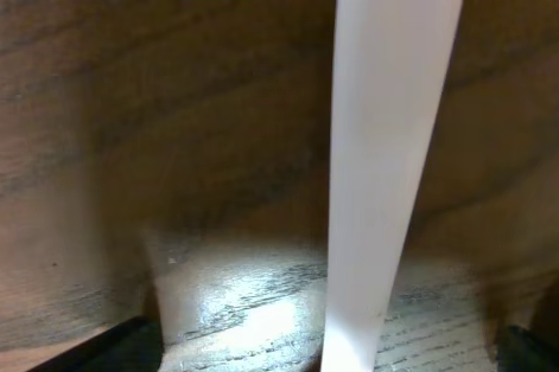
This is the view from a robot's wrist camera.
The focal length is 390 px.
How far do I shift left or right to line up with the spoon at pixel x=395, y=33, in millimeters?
13 millimeters right
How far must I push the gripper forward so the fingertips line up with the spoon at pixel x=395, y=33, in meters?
around 0.006 meters
